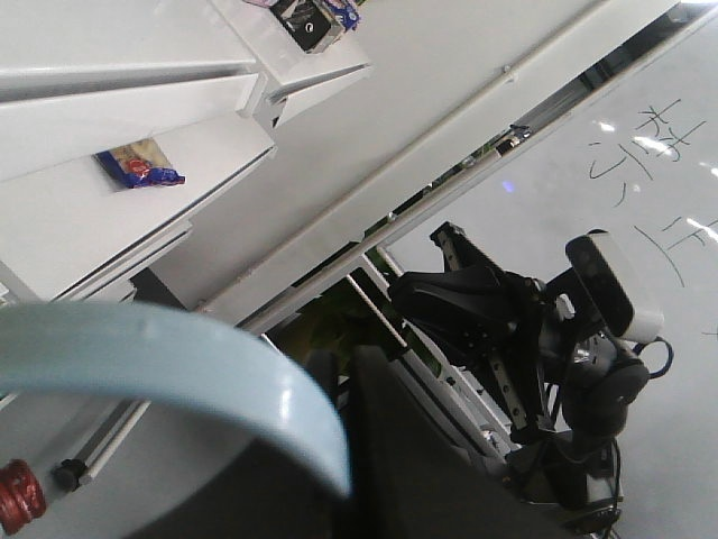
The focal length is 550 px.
camera range to the whiteboard @ (661,225) (cm):
105.9
viewer distance to the spot at (338,146) (cm):
138.7
3D distance between the spot at (619,305) and the whiteboard @ (661,225) (cm):
85.4
the spot at (619,305) depth estimate (cm):
32.9
measured distance the spot at (277,189) to the spot at (164,390) (cm):
139.4
depth of the spot at (277,189) (cm):
144.2
the spot at (690,259) depth from viewpoint (cm):
106.5
